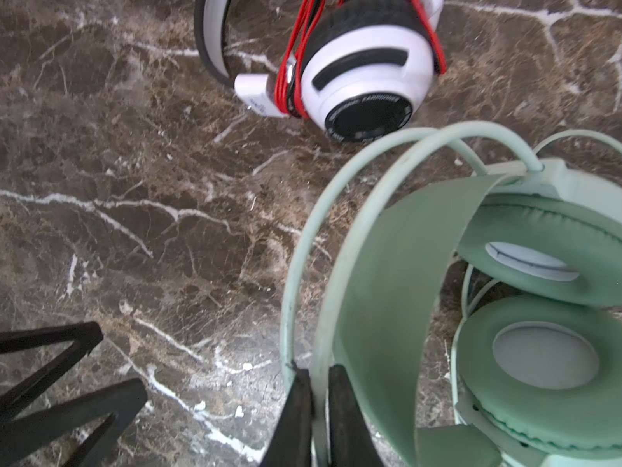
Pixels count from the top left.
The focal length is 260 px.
* **point (138, 436) depth (from camera) (centimeters):** 26.5
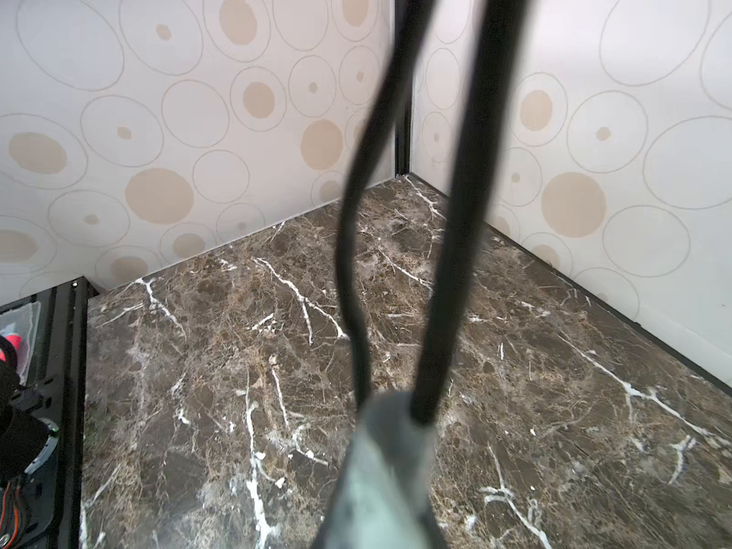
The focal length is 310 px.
* **point (657, 224) depth (from camera) (centimeters):** 40.8
